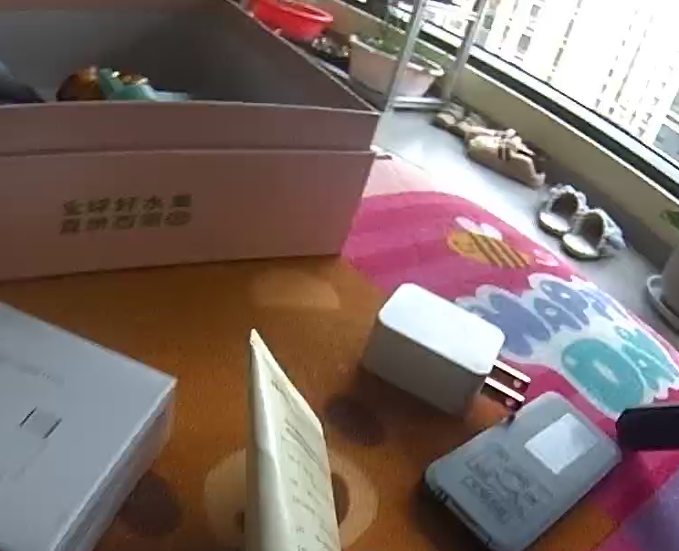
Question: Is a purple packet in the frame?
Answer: no

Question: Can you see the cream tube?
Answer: yes

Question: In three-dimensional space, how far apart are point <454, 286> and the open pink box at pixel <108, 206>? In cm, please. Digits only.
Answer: 15.3

